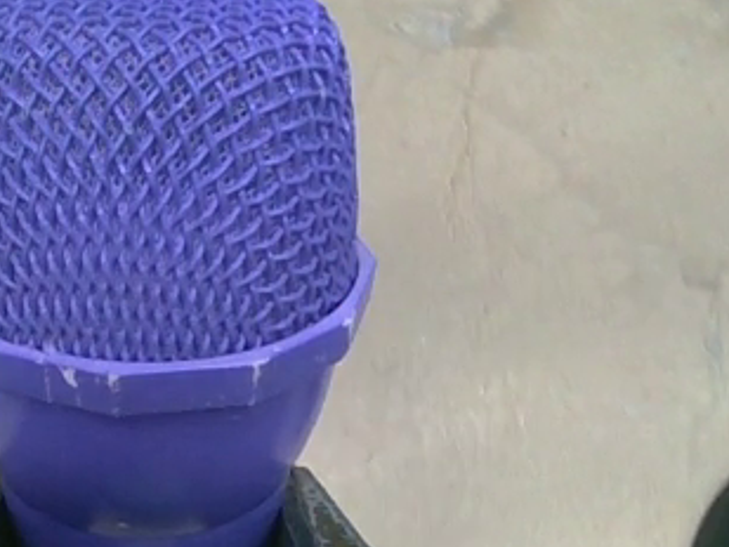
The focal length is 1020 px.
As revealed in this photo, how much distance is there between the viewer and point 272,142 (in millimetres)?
97

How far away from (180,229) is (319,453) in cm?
20.1

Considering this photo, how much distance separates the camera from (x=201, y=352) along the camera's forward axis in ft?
0.313

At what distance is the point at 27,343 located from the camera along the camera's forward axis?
9.4 centimetres

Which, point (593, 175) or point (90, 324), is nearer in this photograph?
point (90, 324)

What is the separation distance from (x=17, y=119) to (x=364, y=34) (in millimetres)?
242

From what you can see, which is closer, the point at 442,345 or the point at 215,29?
the point at 215,29

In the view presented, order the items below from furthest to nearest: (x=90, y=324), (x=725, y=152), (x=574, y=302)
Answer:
1. (x=725, y=152)
2. (x=574, y=302)
3. (x=90, y=324)

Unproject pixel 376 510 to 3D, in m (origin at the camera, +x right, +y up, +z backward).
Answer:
(0.002, -0.066, -0.287)

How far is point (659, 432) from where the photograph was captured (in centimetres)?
31.8

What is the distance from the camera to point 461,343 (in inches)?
12.09

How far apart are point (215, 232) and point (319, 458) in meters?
0.200

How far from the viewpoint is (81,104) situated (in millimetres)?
90

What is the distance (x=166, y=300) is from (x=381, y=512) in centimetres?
20.5

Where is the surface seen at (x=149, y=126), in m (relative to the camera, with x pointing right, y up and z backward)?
(-0.020, 0.013, -0.091)

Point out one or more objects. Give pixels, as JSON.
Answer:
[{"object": "purple mesh-headed mic", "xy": [147, 194]}]

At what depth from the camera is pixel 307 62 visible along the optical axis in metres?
0.101

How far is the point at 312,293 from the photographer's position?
0.335ft
